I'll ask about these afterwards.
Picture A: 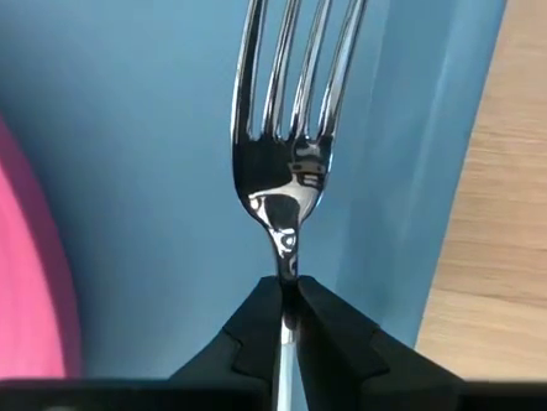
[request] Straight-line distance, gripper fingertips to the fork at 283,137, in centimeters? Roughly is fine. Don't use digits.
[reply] Four centimetres.
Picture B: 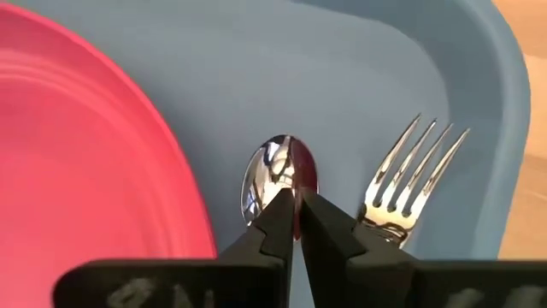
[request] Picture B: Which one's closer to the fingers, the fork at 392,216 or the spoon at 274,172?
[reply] The spoon.
